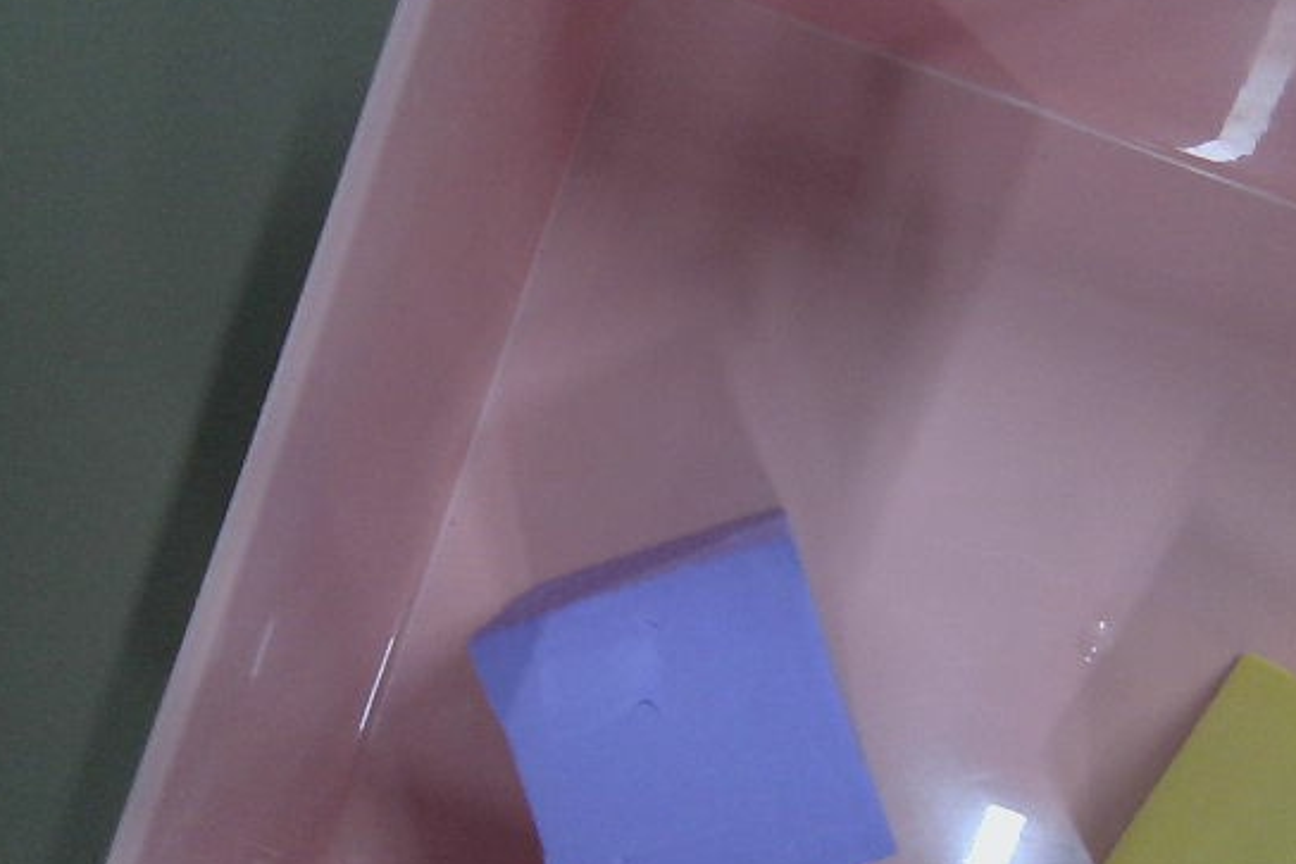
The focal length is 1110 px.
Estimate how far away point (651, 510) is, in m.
0.254
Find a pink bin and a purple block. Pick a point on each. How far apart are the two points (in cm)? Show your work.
Pink bin: at (329, 565), depth ≈ 19.1 cm
Purple block: at (687, 767), depth ≈ 19.2 cm
Offset in the image plane ≈ 7.1 cm
Depth offset = 19.2 − 19.1 = 0.1 cm
Distance = √(offset in the image plane² + depth offset²) = √(7.1² + 0.1²) = 7.1 cm
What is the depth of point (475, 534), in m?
0.254
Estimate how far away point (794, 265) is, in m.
0.252
